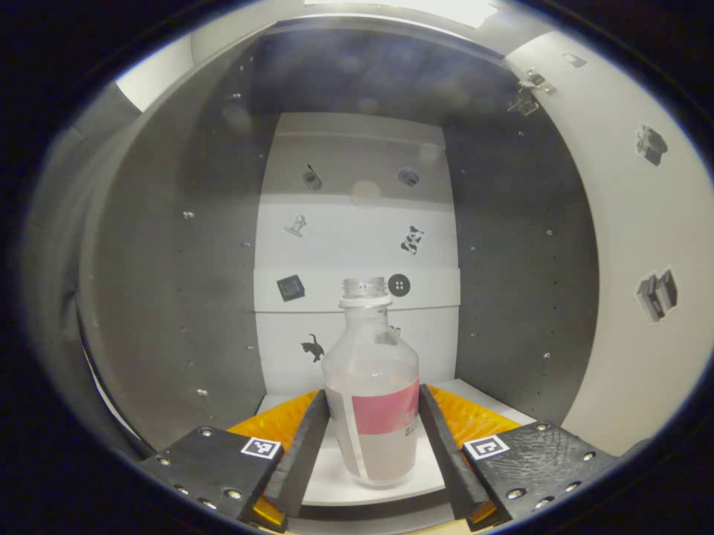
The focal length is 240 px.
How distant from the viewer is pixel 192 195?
160mm

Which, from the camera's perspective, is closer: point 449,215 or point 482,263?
point 482,263

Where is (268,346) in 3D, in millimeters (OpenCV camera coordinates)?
(-157, 157, 377)

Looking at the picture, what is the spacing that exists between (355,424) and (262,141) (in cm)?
46.3

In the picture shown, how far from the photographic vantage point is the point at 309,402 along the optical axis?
0.121 meters

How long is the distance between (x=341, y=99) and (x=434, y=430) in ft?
1.931

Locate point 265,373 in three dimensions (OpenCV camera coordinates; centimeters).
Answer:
(-17.1, 21.7, 37.1)

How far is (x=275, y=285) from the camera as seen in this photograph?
390 millimetres

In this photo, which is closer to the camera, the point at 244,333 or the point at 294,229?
the point at 244,333

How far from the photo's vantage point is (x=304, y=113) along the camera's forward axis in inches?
17.41

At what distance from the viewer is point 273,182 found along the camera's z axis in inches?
16.48

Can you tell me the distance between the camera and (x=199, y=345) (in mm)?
173

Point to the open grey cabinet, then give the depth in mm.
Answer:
[196,297], 181 mm

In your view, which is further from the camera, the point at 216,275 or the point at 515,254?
the point at 515,254

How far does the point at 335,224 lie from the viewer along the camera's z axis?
0.421 m

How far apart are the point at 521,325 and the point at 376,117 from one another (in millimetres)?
575

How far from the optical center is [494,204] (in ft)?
1.091

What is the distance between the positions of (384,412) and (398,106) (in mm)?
582
